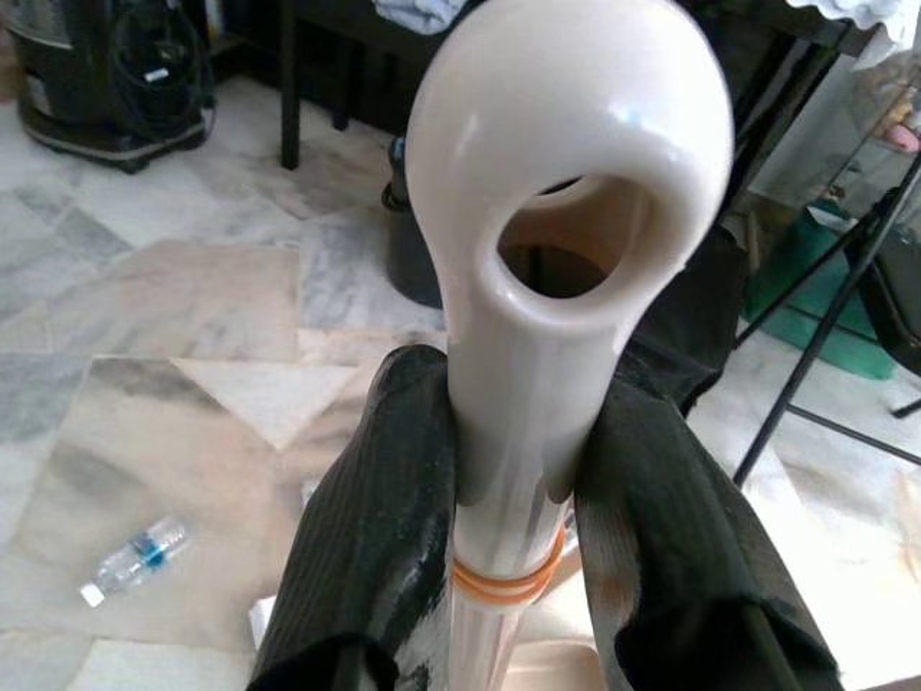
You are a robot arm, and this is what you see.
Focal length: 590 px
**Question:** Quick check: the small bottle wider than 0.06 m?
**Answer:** no

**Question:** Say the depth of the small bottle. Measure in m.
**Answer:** about 0.710 m

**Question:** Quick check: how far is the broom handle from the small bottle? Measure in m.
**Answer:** about 0.810 m

